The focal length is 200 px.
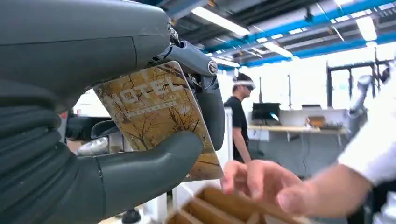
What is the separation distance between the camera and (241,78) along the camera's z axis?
1.929 m

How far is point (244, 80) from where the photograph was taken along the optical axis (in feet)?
6.284
